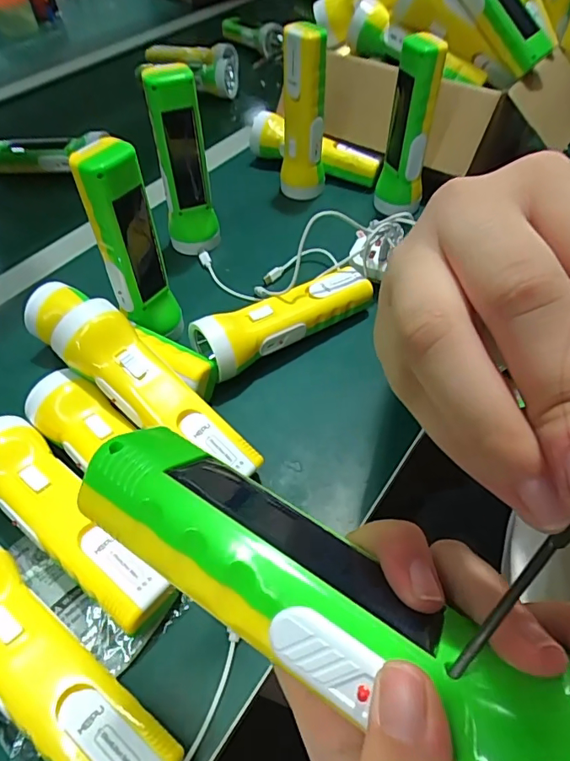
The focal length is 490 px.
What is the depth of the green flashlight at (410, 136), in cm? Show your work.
Edge pixels: (427, 33), (394, 214)
True size: about 18.8 cm
Size in pixels = sqrt((427 - 394)^2 + (214 - 33)^2) = 184 px
Distance from the camera = focal length * true size / size in pixels = 490 * 18.8 / 184 = 50.1 cm
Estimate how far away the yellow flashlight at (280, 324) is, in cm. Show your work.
Edge pixels: (203, 354), (361, 275)
True size: about 15.2 cm
Size in pixels = sqrt((361 - 203)^2 + (354 - 275)^2) = 177 px
Distance from the camera = focal length * true size / size in pixels = 490 * 15.2 / 177 = 42.1 cm
